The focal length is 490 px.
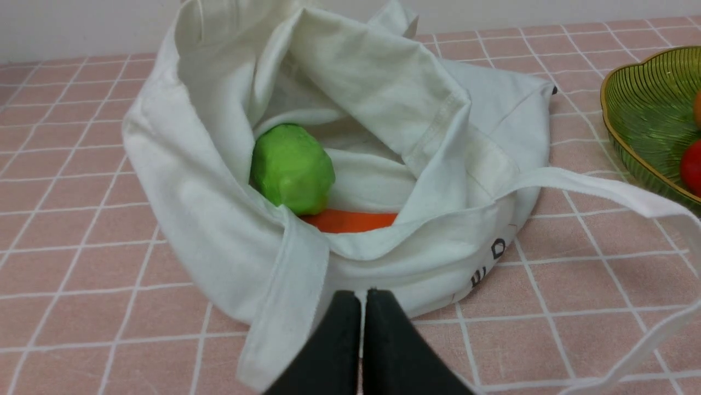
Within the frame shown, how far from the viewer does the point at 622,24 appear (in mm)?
568

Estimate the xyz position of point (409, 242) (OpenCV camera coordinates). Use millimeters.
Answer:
(29, 20, 255)

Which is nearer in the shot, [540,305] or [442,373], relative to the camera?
[442,373]

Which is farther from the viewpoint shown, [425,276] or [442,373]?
[425,276]

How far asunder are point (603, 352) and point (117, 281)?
27.3cm

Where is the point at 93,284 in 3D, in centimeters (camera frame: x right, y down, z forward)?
(-15.3, 4.8, 29.4)

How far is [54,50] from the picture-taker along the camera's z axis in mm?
517

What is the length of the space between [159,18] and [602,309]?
1.570 ft

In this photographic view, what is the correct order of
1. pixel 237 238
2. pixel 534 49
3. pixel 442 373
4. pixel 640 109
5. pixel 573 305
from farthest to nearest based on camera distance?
pixel 534 49 → pixel 640 109 → pixel 573 305 → pixel 237 238 → pixel 442 373

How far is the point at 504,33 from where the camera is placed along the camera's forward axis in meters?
0.555

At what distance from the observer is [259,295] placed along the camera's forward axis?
0.242 m

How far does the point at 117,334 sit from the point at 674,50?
1.552 ft

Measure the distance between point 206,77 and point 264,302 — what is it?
12.5cm

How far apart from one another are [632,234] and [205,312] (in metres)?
0.268

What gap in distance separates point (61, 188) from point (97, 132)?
0.072 m

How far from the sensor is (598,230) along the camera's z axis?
32.3 cm

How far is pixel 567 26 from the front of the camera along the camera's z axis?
0.564 m

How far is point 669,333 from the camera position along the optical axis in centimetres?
26.1

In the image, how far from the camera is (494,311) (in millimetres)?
275

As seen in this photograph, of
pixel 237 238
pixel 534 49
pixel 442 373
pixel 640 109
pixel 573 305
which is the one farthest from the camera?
pixel 534 49

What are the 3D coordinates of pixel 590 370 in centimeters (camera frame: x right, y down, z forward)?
(11.8, 8.3, 24.8)

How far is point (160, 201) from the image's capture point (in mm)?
235

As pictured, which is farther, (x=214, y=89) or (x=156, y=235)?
(x=156, y=235)
